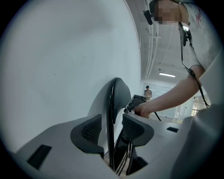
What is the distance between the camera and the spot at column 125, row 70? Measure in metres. 0.409
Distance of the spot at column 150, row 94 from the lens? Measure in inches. 112.9
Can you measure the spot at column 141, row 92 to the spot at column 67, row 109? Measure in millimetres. 4463
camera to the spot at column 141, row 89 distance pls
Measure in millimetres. 3872
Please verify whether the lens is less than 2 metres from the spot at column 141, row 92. No.
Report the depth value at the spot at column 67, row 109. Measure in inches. 3.8
